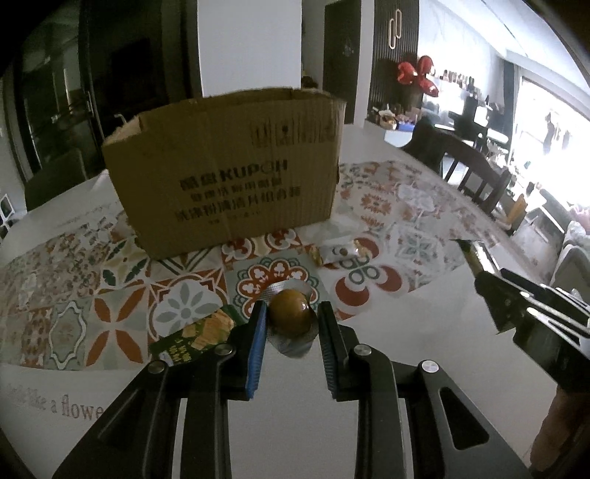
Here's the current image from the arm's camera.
**Question:** From the camera's point of view, which is nearer: the open cardboard box at (x=229, y=172) or the green cracker packet at (x=194, y=337)? Tell me briefly.
**Answer:** It looks like the green cracker packet is nearer.

**Question:** Of pixel (x=260, y=93) and pixel (x=152, y=154), which is a longer way from the camera? Tell me briefly.
**Answer:** Pixel (x=260, y=93) lies farther out.

**Question:** Need to know if pixel (x=216, y=80) is further from the camera than pixel (x=298, y=118).
**Answer:** yes

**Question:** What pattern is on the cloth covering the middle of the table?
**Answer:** It has a patchwork of tile-like squares with floral and geometric designs.

**Question:** Estimate the distance between the camera and pixel (x=257, y=362). Tell me briefly.
**Answer:** Roughly 8.5 cm.

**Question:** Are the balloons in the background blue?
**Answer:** No, they're red.

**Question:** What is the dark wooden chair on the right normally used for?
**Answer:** Sitting on.

